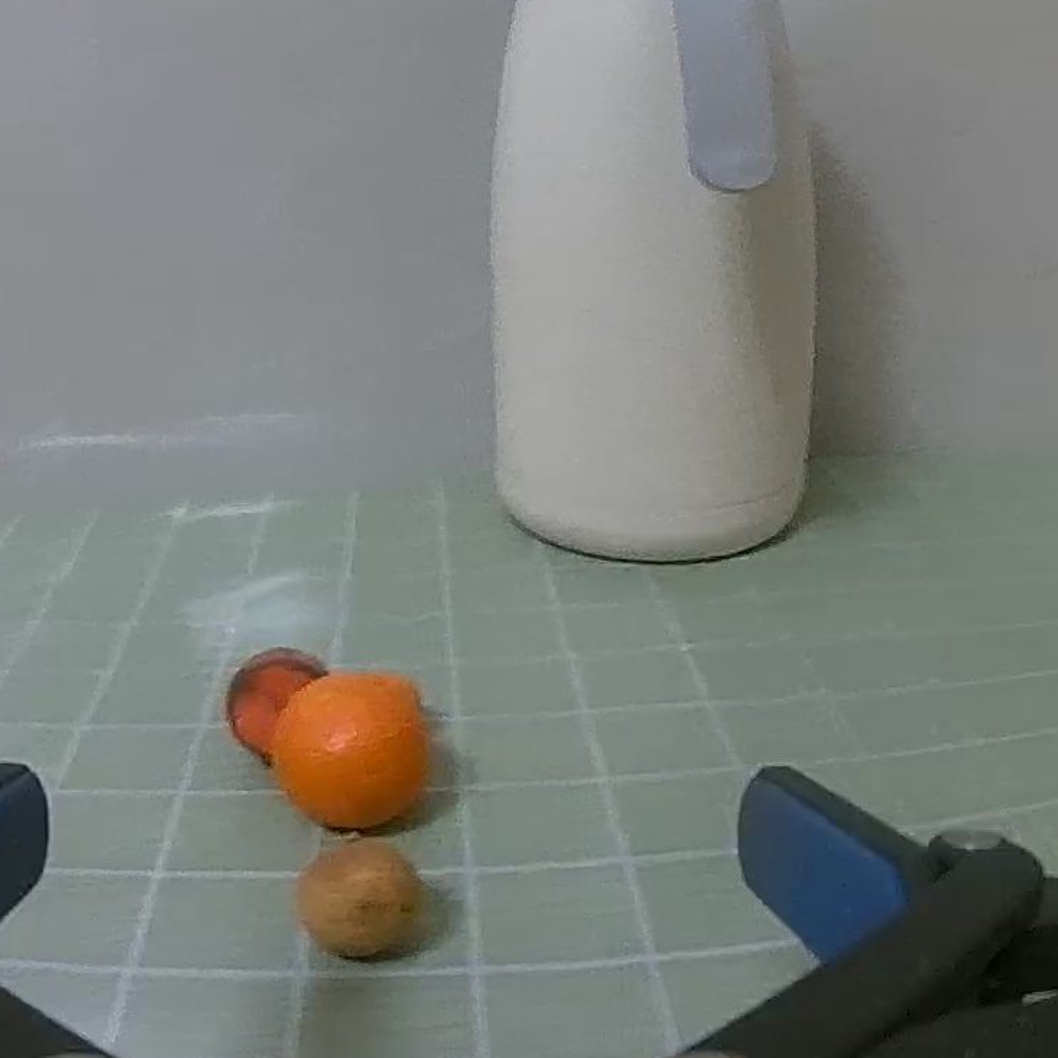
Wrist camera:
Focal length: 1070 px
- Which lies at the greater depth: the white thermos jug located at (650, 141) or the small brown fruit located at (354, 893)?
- The white thermos jug
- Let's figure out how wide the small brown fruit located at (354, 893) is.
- 2.6cm
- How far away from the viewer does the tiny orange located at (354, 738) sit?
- 24.6cm
